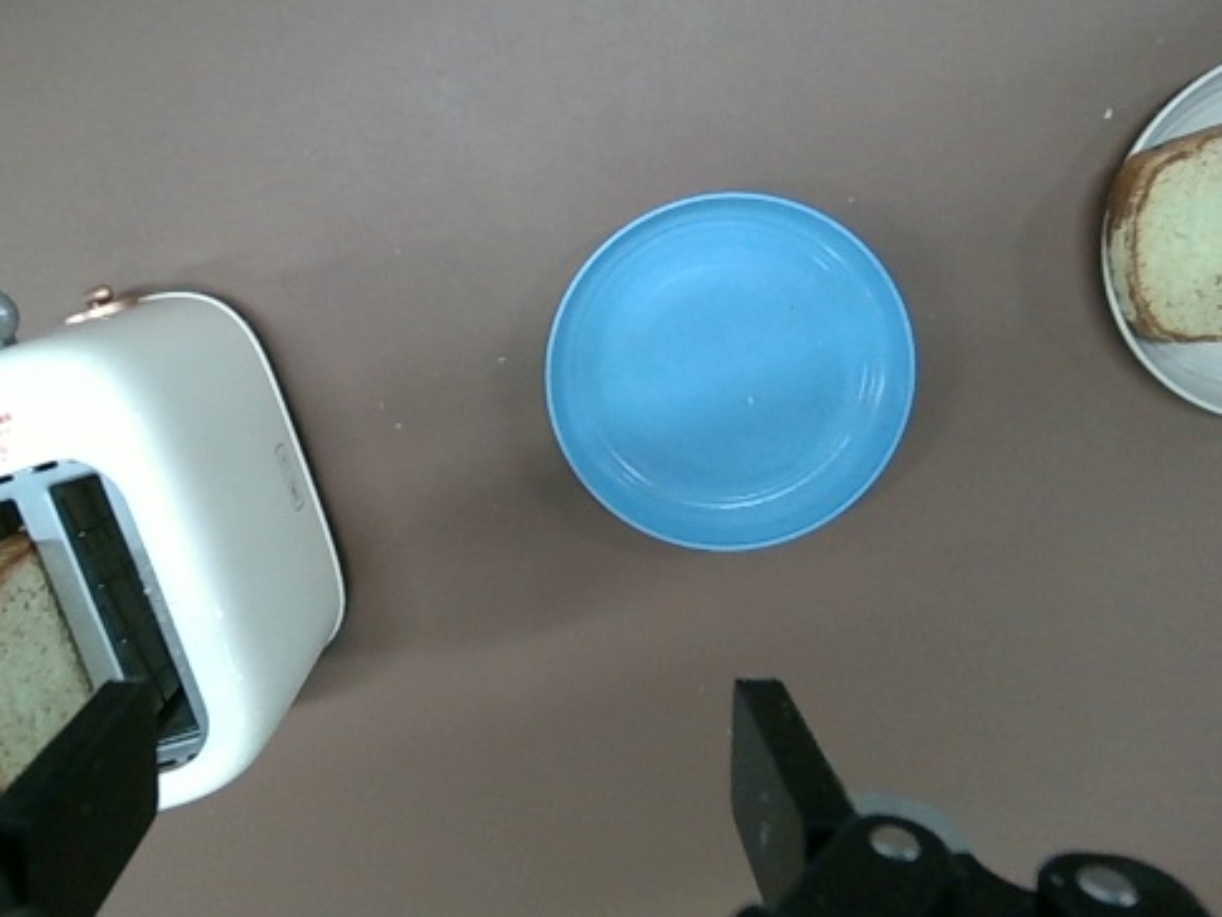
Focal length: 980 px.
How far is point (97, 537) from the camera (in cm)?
43.6
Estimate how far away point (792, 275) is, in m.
0.534
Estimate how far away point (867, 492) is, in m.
0.559
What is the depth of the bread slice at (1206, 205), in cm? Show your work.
Physical span: about 10.6 cm
Edge pixels: (1206, 132), (1206, 341)
Span in pixels = 341 - 132 = 209 px
Depth = focal length * physical span / span in pixels = 980 * 10.6 / 209 = 49.7 cm
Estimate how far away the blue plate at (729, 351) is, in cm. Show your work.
Physical span: about 19.8 cm
Edge pixels: (548, 371), (913, 371)
Span in pixels = 913 - 548 = 365 px
Depth = focal length * physical span / span in pixels = 980 * 19.8 / 365 = 53.2 cm
